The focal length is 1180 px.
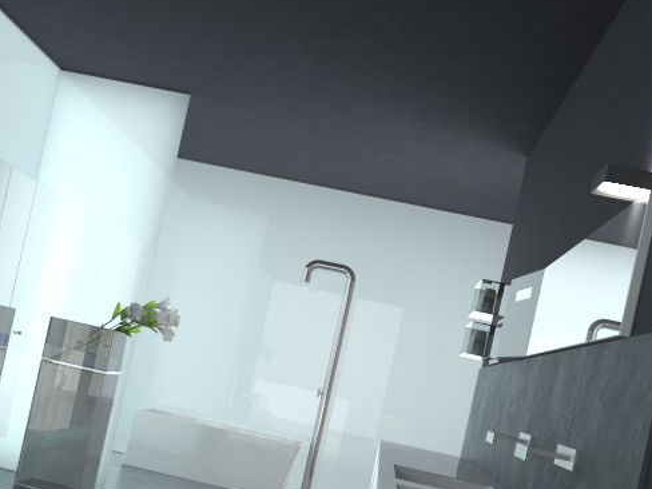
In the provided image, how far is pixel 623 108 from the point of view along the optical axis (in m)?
5.75

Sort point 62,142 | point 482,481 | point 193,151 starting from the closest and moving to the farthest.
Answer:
point 482,481 < point 62,142 < point 193,151

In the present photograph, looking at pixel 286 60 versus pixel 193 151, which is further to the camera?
pixel 193 151

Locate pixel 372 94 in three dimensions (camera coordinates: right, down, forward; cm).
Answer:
(36, -120, 971)

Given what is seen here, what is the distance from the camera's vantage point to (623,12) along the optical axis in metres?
6.56

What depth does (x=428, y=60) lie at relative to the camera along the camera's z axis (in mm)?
8439

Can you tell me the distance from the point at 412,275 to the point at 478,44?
696 cm

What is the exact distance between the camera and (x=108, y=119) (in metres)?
11.1

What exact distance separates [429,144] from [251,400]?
4764mm

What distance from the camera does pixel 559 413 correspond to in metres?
5.39

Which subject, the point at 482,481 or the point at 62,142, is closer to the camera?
the point at 482,481

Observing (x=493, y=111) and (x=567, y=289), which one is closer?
(x=567, y=289)

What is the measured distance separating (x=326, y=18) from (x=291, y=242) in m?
6.97

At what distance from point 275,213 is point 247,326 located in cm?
145

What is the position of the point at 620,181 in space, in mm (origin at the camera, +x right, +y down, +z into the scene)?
(1060, -223, 4416)

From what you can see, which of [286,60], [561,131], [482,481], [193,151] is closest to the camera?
[482,481]

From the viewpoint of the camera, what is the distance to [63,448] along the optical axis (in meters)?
9.94

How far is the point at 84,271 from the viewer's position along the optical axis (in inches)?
430

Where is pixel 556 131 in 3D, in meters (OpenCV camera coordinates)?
(1.64, -0.80, 8.73)

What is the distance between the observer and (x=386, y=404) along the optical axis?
14.4 meters

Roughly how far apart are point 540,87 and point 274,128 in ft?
12.9

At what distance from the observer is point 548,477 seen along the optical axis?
526cm

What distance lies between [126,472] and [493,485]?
6.64m
